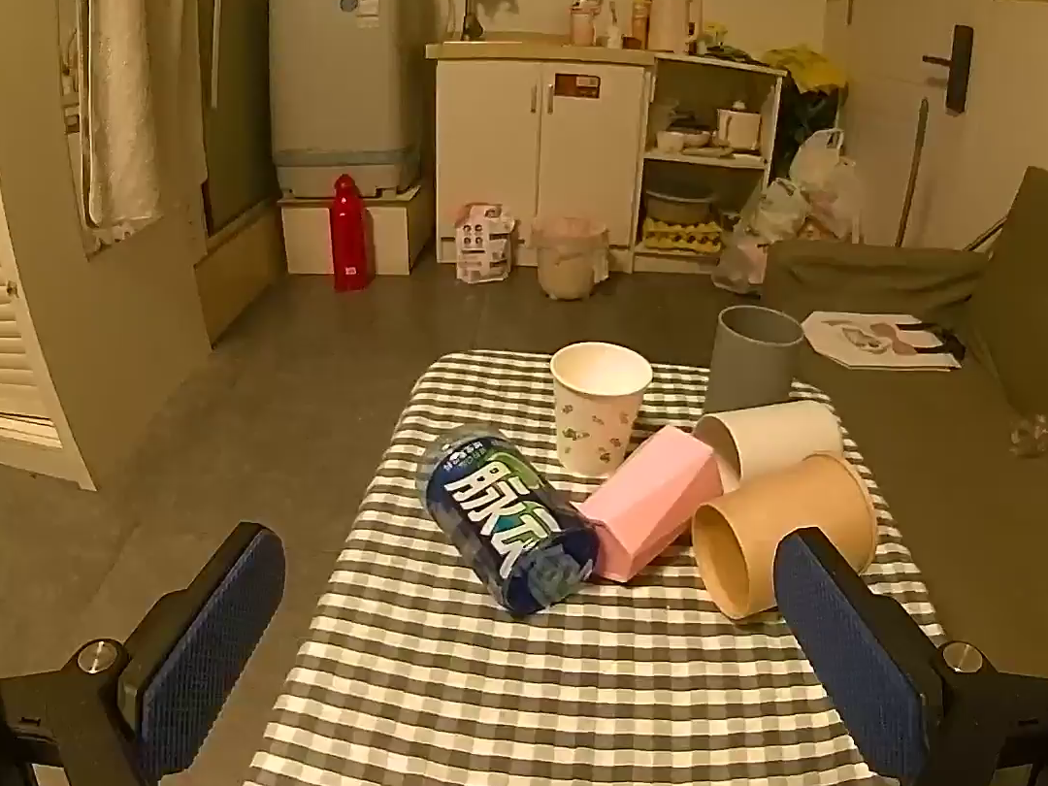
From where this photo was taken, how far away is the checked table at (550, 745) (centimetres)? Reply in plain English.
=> The camera is separated from the checked table at (550, 745) by 25.2 cm.
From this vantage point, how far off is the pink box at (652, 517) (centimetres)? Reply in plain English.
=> The camera sees the pink box at (652, 517) at a depth of 33.7 cm.
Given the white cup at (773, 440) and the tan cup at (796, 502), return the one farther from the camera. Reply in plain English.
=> Depth comparison of the white cup at (773, 440) and the tan cup at (796, 502): the farther is the white cup.
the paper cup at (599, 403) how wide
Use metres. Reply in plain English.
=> The estimated width of the paper cup at (599, 403) is 0.059 m.
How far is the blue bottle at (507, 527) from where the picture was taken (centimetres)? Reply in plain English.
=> The blue bottle at (507, 527) is at a depth of 30.6 cm.
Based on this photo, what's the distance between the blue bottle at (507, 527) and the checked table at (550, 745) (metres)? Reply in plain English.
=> The 3D distance between the blue bottle at (507, 527) and the checked table at (550, 745) comes to 0.118 m.
